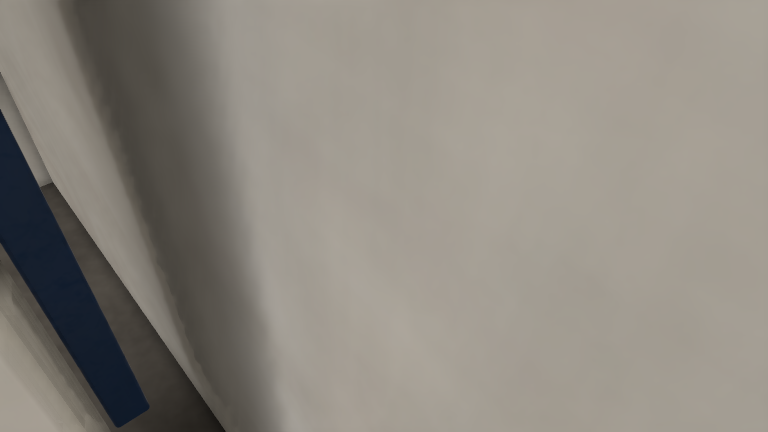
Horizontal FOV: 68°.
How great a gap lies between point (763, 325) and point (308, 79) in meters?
0.316

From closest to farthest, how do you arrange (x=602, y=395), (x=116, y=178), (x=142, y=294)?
(x=602, y=395) < (x=116, y=178) < (x=142, y=294)

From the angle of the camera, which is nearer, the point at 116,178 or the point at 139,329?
the point at 116,178

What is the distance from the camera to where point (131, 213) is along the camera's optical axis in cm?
128.1

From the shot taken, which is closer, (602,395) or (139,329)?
(602,395)

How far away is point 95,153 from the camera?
1.293 metres

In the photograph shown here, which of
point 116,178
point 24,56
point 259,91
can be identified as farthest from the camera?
point 24,56

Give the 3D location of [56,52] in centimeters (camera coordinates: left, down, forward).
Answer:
(64.0, -31.9, 111.3)

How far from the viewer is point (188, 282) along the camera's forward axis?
1.127 meters

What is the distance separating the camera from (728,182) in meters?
0.214

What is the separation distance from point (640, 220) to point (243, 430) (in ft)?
4.575

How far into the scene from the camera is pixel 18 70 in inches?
66.54

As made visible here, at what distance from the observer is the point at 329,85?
399 millimetres

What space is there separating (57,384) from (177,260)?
49.5cm

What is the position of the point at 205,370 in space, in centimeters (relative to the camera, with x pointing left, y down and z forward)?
(46.6, 40.4, 149.0)

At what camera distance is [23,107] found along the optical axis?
2052mm

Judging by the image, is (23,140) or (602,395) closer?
(602,395)

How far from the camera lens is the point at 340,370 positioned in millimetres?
656

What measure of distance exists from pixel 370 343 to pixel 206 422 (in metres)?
1.412

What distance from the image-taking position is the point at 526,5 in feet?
0.811

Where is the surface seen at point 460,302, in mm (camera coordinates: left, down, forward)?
(-53, 60, 395)

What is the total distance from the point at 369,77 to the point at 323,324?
0.346m

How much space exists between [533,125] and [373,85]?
0.401 feet
